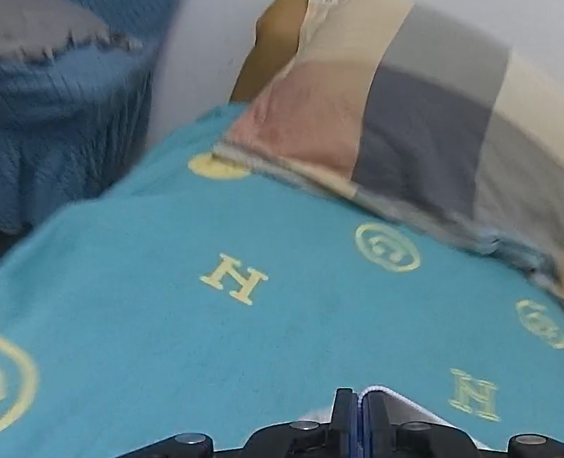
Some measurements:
Please identify which of point (488, 365) and point (457, 229) is nearest the camera.

point (488, 365)

i need the depth for point (558, 270)
Give it in mm. A rough figure will do.

637

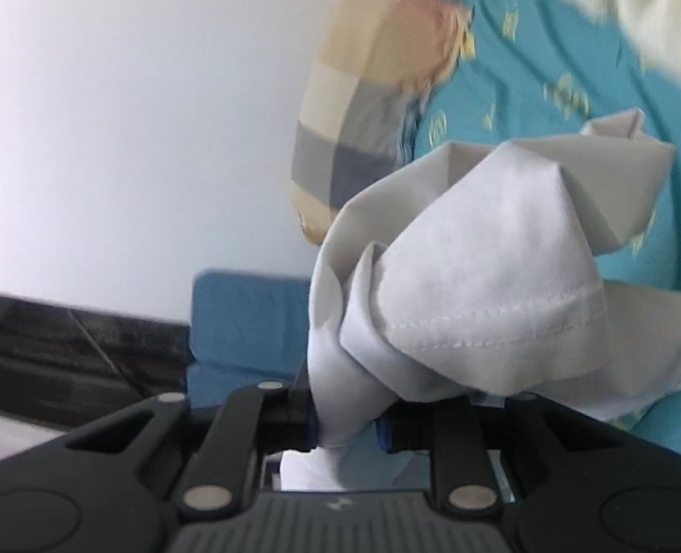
Please identify which of point (265, 328) and point (502, 38) is nearest the camera.

point (502, 38)

i need the depth for point (4, 162)
Give it in mm. A rough figure will do.

1220

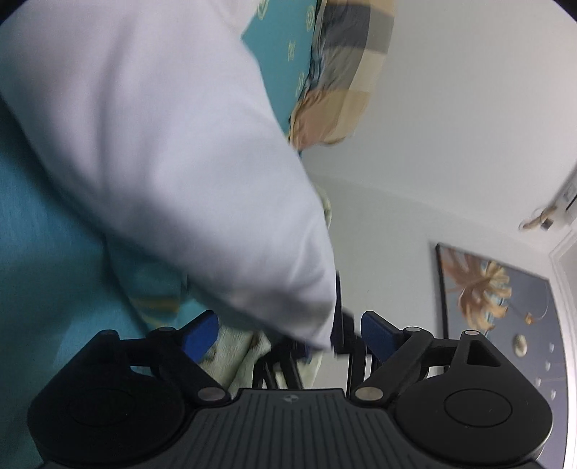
Please identify which of point (400, 151) and point (450, 91) is nearest the camera.

point (450, 91)

i need the depth for point (490, 242)
Give it in mm. A rough figure will do.

1296

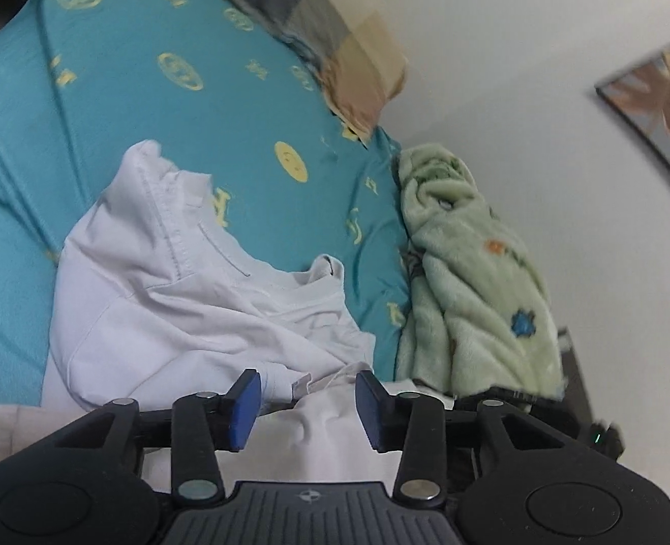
Please identify which of point (11, 166) and point (557, 165) is nearest the camera.

point (11, 166)

i need the depth for point (485, 159)
Give it in mm. A rough figure will do.

1192

